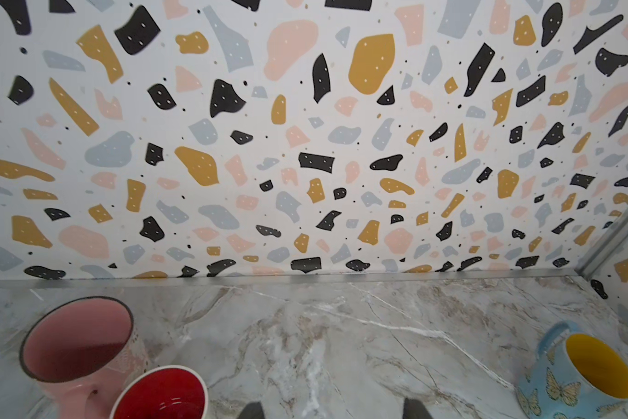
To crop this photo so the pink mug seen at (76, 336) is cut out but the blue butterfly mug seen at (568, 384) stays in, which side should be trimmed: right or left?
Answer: Left
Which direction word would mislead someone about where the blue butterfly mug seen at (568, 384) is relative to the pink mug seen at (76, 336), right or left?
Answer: Left
